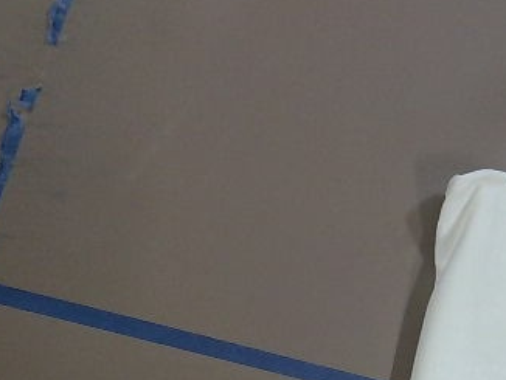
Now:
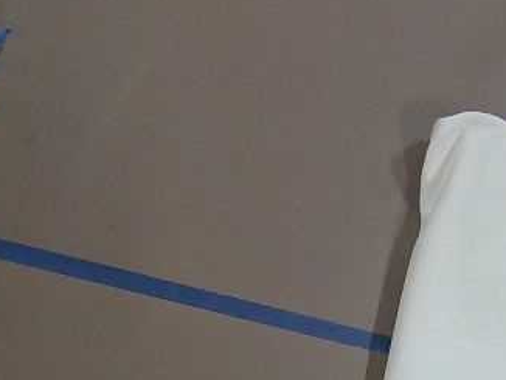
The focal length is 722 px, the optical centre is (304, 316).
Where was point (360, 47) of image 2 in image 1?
[377, 104]
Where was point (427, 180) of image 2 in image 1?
[442, 235]
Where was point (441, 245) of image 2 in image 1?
[455, 298]
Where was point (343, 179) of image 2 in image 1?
[361, 233]
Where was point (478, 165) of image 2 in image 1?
[491, 219]
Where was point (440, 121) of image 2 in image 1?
[455, 179]
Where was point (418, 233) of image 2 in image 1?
[433, 286]
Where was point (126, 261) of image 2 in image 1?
[150, 313]
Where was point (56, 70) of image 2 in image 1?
[85, 127]
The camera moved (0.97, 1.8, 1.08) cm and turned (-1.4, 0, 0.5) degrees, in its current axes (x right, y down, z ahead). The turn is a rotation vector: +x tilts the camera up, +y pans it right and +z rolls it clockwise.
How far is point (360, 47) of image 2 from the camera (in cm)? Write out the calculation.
In image 1: (377, 104)
Lens distortion: small
With the camera's turn undone = (377, 104) rotated by (1.4, 0, -0.5) degrees = (376, 84)
Parallax in y = 84 - 47 = 37 px
Pixels from centre = 84 - 316 = -232 px
Depth = (focal length * move down - pixels from centre * move ahead) / parallax = (722 * 1.8 - (-232) * 1.08) / 37 = (1299.6 - (-250.56)) / 37 = 1550.16 / 37 = 41.9 cm
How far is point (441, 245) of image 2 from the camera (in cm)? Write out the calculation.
In image 1: (455, 298)
Lens distortion: small
With the camera's turn undone = (455, 298) rotated by (1.4, 0, -0.5) degrees = (455, 279)
Parallax in y = 279 - 245 = 34 px
Pixels from centre = 279 - 316 = -37 px
Depth = (focal length * move down - pixels from centre * move ahead) / parallax = (722 * 1.8 - (-37) * 1.08) / 34 = (1299.6 - (-39.96)) / 34 = 1339.56 / 34 = 39.4 cm
